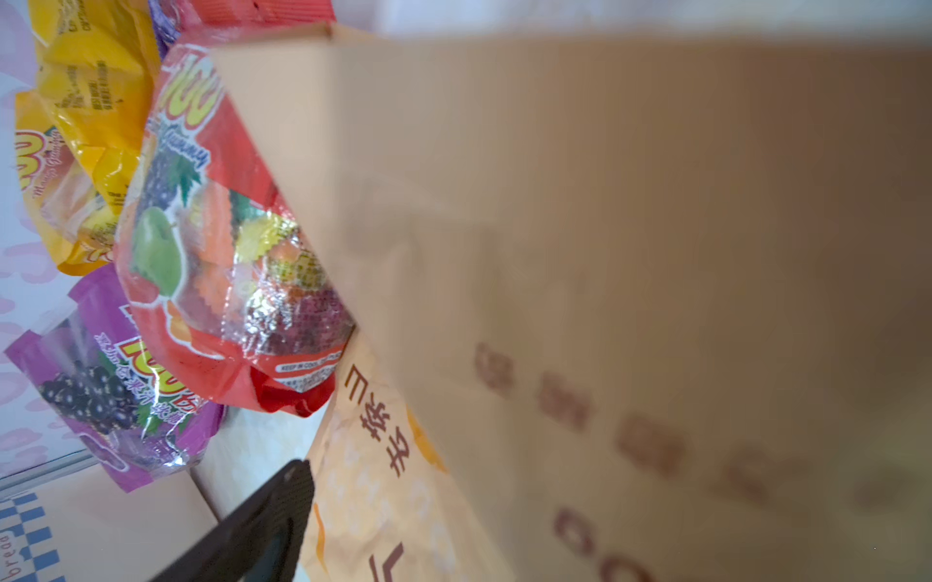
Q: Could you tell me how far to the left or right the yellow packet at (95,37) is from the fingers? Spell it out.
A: left: seven inches
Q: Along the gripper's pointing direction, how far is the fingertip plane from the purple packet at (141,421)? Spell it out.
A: four inches
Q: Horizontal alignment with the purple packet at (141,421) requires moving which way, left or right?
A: left
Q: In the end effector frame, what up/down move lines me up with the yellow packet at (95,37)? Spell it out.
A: up: five inches
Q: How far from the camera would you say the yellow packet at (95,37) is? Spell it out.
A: seven inches
